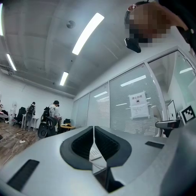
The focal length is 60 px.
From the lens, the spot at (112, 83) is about 1.61 m away.
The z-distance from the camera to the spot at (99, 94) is 1.95 m.
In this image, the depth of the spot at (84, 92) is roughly 2.92 m.
